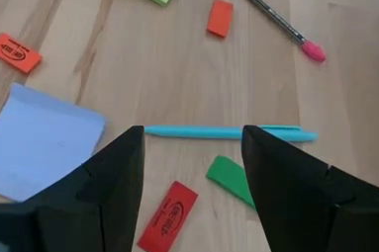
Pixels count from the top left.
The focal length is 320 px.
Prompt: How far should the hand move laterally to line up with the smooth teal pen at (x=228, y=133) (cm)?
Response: 4.4 cm right, roughly.

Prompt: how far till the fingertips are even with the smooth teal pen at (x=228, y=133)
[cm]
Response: Still 13.1 cm.

